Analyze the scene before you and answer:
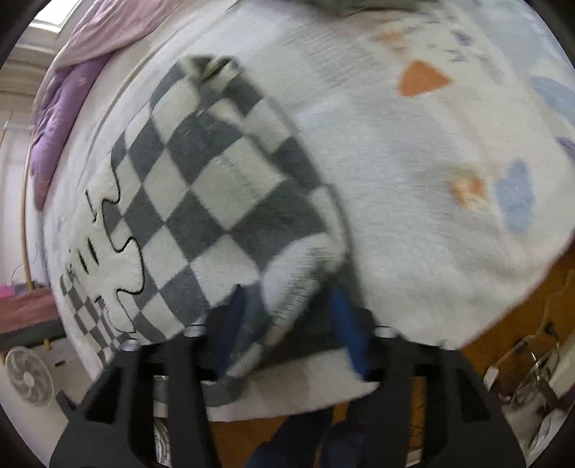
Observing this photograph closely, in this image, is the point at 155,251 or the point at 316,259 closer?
the point at 316,259

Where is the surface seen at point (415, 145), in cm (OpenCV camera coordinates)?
(9.4, -6.6, 13.4)

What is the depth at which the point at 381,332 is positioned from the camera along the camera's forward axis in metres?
0.072

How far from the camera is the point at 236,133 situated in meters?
0.161

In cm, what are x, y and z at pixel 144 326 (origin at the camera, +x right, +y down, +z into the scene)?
(-17.3, 11.0, 20.7)

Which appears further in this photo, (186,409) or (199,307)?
(199,307)

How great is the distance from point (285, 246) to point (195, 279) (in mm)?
85

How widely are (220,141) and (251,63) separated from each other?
0.343ft

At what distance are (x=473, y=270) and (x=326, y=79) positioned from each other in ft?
0.644

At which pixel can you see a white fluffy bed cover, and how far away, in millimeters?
(413, 172), 136 millimeters

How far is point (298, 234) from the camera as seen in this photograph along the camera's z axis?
0.492 ft

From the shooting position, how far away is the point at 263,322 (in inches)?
6.07

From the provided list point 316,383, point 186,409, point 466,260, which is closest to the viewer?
point 186,409

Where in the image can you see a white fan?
(28, 374)

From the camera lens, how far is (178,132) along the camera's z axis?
0.166 metres

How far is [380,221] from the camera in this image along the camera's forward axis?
146 mm

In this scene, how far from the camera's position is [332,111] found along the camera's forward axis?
0.504 ft

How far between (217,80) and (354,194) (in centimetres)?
18.4

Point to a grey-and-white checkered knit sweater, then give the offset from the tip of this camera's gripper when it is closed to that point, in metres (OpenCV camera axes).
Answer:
(215, 187), offset (-0.058, -0.073, 0.032)

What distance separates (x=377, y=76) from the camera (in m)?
0.139
